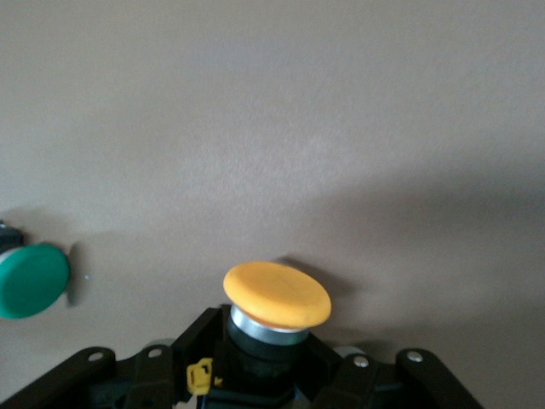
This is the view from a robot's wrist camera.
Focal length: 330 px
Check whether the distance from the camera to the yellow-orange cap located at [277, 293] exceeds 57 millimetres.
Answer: Yes
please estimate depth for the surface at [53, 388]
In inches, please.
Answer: 3.6 inches
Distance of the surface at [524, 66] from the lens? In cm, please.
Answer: 11.6 centimetres
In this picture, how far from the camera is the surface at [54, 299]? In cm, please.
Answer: 17.4 centimetres
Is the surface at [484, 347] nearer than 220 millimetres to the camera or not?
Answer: Yes
